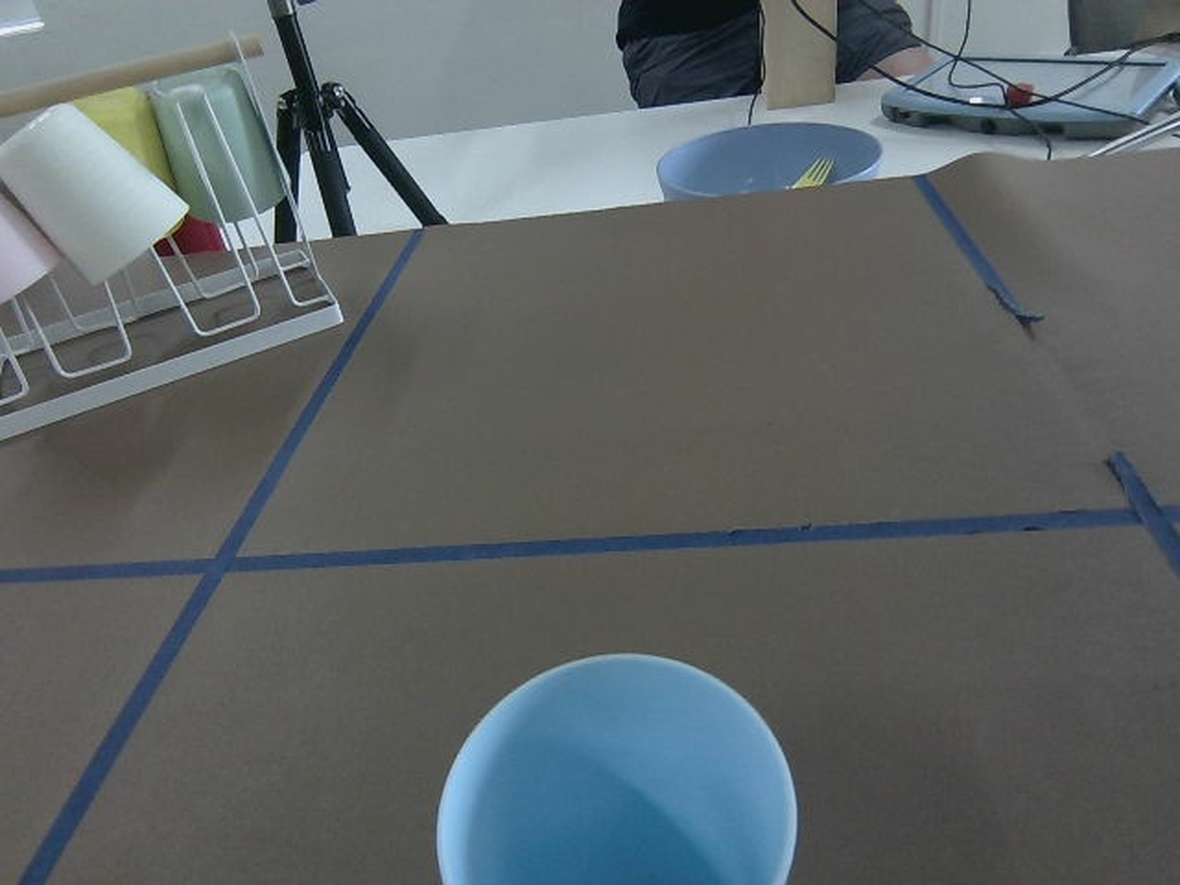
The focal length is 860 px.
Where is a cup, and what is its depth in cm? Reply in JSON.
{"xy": [624, 766], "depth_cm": 21.8}
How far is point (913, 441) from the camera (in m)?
0.402
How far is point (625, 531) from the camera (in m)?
0.379
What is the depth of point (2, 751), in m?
0.327
